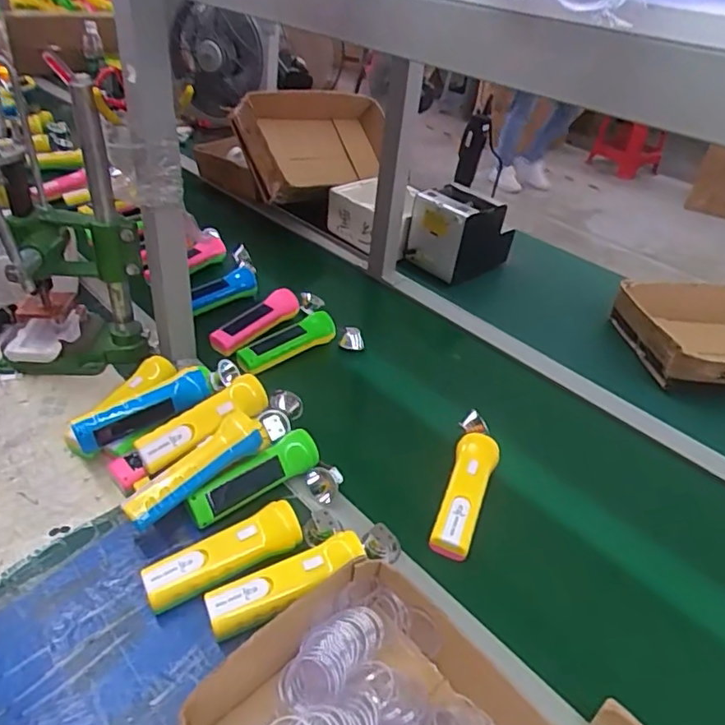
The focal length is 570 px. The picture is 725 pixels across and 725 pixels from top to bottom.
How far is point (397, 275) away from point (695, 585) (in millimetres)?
690

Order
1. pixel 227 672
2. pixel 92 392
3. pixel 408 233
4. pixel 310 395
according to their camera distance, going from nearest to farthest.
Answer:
pixel 227 672, pixel 92 392, pixel 310 395, pixel 408 233

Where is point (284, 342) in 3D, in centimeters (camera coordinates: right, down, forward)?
(-12.0, -3.2, 87.6)

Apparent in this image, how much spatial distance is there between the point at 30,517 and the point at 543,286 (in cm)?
89.1

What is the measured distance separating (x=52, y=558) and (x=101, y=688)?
0.15 m

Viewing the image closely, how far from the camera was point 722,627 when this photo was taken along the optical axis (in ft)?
2.11

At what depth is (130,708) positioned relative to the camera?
503 millimetres

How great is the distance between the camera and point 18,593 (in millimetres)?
568

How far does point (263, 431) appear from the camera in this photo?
0.68 meters

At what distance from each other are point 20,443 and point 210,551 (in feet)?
1.04

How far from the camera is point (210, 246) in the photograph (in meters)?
1.07

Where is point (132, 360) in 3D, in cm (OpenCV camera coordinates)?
(-34.2, -0.4, 84.0)

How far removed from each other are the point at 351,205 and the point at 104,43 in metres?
1.51

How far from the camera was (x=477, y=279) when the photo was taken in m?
1.10

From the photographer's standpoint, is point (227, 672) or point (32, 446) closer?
point (227, 672)

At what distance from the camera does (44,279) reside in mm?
787

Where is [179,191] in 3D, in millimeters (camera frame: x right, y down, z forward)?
(-231, -215, 702)

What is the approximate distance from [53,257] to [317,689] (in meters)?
0.61

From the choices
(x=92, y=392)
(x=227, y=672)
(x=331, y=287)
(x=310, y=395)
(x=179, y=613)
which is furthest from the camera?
(x=331, y=287)

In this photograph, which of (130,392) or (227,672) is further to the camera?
(130,392)

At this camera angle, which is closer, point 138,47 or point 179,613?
point 179,613

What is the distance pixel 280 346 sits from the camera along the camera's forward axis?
86.8 centimetres

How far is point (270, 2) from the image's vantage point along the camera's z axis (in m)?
0.47
